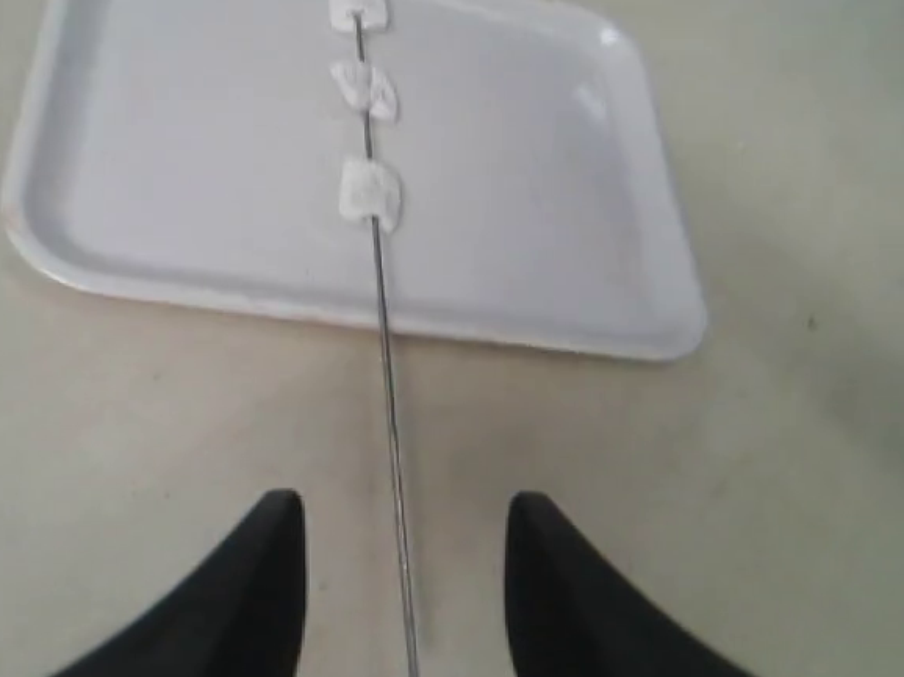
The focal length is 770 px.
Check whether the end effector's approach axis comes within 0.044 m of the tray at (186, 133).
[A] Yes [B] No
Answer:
B
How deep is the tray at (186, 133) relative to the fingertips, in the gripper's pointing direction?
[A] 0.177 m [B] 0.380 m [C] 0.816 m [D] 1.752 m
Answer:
A
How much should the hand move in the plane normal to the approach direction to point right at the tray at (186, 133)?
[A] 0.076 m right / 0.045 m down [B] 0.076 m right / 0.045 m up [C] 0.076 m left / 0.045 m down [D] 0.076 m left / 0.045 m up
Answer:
D
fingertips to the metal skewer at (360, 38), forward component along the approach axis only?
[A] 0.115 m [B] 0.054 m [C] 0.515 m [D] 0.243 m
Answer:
D
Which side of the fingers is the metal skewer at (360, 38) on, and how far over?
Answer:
0.019 m left.
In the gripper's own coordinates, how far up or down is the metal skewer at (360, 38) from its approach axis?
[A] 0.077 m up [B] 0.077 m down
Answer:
A
